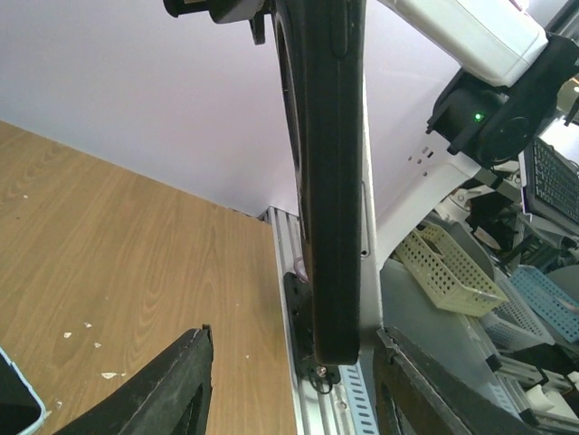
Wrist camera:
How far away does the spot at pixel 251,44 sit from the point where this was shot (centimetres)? 59.7 centimetres.
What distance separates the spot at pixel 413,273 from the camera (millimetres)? 874 millimetres.
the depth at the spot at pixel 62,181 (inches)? 21.0 inches.
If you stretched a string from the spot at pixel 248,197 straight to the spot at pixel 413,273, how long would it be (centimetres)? 44.7 centimetres.
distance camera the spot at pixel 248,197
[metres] 0.774 metres.
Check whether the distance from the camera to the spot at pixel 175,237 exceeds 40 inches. Nope.
